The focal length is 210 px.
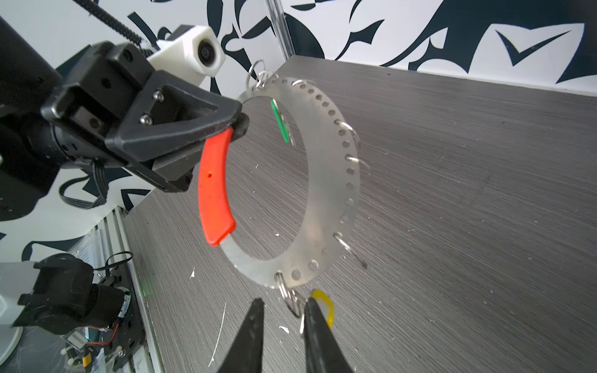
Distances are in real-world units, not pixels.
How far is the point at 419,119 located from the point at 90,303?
2.134 feet

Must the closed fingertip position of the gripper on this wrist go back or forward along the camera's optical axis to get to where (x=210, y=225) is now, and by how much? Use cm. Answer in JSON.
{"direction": "forward", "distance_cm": 1.9}

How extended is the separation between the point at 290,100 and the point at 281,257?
95mm

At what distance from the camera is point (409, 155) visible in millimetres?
359

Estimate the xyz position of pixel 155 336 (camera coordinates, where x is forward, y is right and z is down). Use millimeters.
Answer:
(359, -221, 239)

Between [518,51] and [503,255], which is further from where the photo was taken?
[518,51]

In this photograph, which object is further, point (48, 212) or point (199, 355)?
point (48, 212)

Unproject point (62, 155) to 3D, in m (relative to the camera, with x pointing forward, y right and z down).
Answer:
(0.174, -0.185, -0.026)

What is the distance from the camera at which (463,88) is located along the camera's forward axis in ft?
1.28

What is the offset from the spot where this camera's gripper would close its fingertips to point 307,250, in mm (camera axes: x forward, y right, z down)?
(5, 12, -23)

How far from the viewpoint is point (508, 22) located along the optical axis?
34.3 centimetres

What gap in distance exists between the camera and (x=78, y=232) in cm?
59.2

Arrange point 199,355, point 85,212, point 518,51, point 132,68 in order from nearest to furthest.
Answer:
point 132,68, point 199,355, point 518,51, point 85,212

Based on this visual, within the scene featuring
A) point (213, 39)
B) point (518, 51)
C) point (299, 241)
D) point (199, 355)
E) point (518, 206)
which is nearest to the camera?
point (299, 241)

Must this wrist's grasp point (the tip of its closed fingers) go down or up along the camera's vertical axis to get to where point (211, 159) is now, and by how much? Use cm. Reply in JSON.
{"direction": "up", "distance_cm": 6.8}

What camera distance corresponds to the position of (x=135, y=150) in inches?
5.43

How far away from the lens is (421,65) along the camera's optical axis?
476 millimetres

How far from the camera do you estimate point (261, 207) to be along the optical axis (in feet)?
1.37

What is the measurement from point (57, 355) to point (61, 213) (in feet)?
1.04

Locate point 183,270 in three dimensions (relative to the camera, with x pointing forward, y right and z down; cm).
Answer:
(40.7, -19.7, 15.0)

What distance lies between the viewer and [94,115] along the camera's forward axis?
0.14 meters

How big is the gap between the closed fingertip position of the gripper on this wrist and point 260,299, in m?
0.01

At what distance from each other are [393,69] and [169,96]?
51.9cm

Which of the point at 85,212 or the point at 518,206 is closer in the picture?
the point at 518,206

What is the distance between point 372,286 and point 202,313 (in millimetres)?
272

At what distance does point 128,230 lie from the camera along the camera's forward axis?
0.54m

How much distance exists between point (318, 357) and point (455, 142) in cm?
40.7
